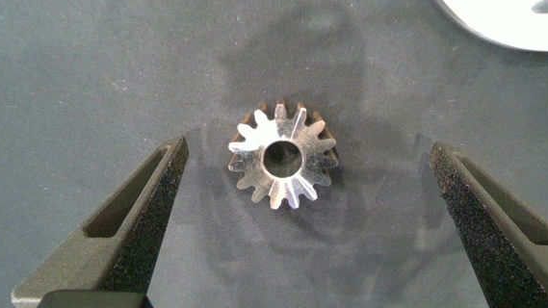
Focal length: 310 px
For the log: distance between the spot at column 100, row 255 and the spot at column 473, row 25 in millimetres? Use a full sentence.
distance from the spot at column 100, row 255 to the spot at column 473, row 25 is roughly 150 millimetres
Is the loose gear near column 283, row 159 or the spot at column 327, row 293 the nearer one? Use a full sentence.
Between the spot at column 327, row 293 and the loose gear near column 283, row 159, the nearer to the camera turns out to be the loose gear near column 283, row 159.
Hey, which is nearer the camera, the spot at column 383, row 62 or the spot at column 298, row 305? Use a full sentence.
Of the spot at column 383, row 62 and the spot at column 298, row 305, nearest the camera position is the spot at column 383, row 62.
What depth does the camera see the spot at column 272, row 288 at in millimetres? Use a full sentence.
Looking through the camera, the spot at column 272, row 288 is about 169 millimetres away.
